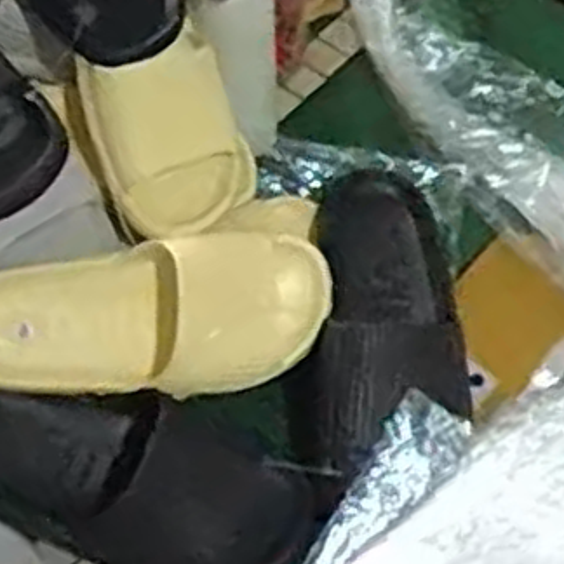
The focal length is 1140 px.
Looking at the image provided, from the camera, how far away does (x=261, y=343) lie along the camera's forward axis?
73.1 cm

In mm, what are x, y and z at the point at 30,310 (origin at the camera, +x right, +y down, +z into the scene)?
(-158, 18, 708)

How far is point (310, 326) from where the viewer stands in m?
0.75

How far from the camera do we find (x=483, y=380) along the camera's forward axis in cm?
80.4

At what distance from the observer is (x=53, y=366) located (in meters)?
0.71

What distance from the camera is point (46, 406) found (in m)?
0.71

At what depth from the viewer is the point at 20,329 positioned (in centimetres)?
70.7

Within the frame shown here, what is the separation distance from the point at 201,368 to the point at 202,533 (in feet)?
0.35

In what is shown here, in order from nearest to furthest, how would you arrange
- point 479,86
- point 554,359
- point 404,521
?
point 404,521, point 554,359, point 479,86

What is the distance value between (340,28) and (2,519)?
1.670ft

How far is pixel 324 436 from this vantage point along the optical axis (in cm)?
73.7

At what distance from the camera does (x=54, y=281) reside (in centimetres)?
70.6

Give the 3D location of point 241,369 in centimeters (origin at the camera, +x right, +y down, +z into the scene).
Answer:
(-2.6, 5.6, 72.8)

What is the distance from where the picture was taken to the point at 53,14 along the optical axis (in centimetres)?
75.1

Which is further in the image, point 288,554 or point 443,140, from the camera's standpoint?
point 443,140

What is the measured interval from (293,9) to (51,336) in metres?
0.35

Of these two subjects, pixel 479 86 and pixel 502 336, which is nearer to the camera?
pixel 502 336

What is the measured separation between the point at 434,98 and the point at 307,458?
0.32 meters

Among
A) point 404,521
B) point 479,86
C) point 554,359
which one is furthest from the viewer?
point 479,86

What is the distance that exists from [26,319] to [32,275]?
0.093 feet

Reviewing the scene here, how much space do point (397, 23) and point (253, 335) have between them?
0.34m

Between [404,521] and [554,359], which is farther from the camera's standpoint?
[554,359]

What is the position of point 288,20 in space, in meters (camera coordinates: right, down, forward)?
(0.005, -0.209, 0.900)
